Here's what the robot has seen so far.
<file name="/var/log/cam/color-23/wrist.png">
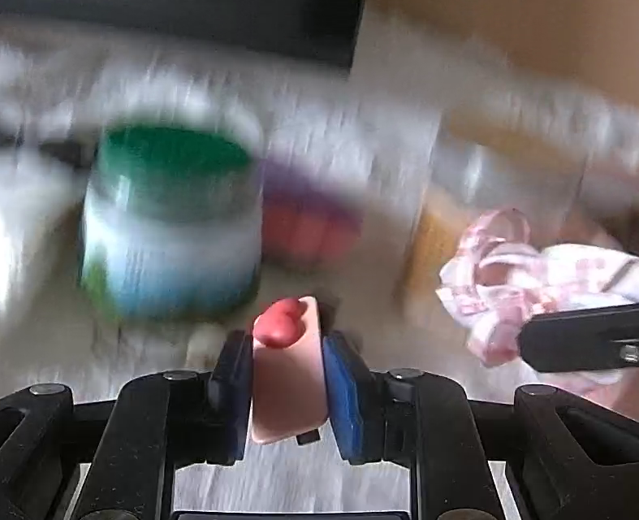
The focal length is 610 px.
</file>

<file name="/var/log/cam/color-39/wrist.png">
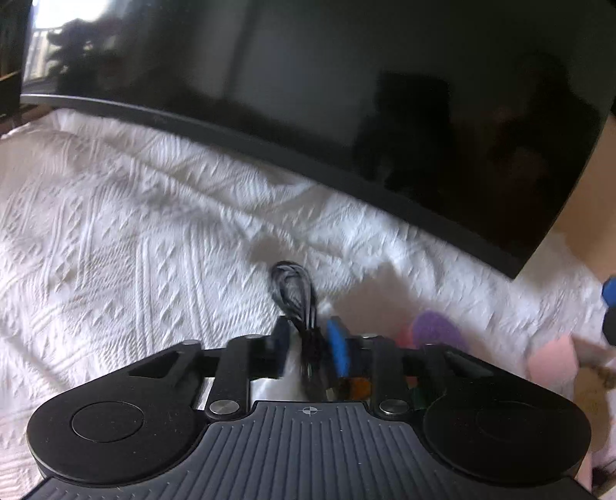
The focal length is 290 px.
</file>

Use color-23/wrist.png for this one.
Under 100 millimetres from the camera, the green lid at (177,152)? nope
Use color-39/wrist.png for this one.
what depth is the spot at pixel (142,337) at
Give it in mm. 152 millimetres
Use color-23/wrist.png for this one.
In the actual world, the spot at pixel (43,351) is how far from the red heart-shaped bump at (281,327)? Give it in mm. 148 millimetres
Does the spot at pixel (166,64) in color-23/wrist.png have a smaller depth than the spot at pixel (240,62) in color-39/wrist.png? nope
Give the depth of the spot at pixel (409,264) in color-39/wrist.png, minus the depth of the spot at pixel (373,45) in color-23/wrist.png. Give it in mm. -166 millimetres
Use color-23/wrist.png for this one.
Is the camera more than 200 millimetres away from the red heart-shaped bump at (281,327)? nope
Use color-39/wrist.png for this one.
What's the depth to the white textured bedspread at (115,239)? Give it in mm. 180 millimetres
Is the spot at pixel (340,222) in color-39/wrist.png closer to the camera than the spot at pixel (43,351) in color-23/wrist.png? nope
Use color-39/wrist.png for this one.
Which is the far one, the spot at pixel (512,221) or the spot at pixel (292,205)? the spot at pixel (292,205)
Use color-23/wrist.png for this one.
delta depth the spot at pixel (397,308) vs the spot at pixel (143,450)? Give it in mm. 244 millimetres
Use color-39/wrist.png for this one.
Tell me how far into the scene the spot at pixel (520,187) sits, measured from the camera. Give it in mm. 174 millimetres
